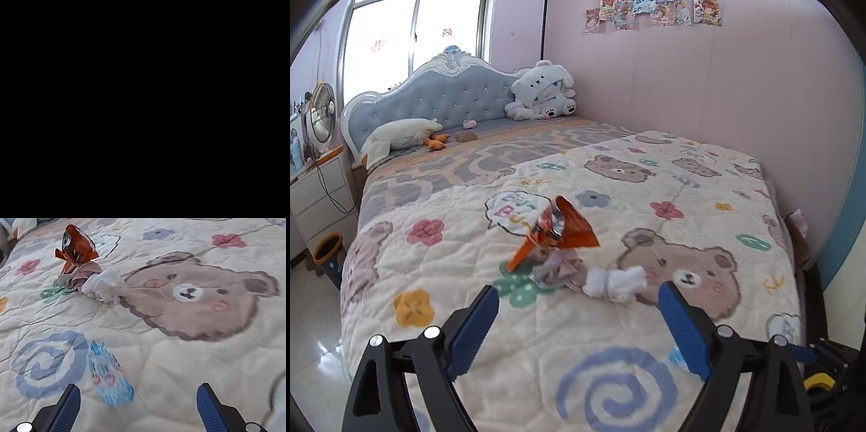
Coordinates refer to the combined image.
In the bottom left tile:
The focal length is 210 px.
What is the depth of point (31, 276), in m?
0.465
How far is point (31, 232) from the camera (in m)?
1.203
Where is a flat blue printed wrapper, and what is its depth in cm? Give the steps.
Location: (109, 377)
Endpoints: (91, 381), (120, 365)
Size in the image = √((120 - 91)² + (381 - 365)²) = 33 px
True size ≈ 3.2 cm
Depth = focal length · true size / size in the image = 210 · 3.2 / 33 = 20.4 cm
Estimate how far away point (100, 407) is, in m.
0.180
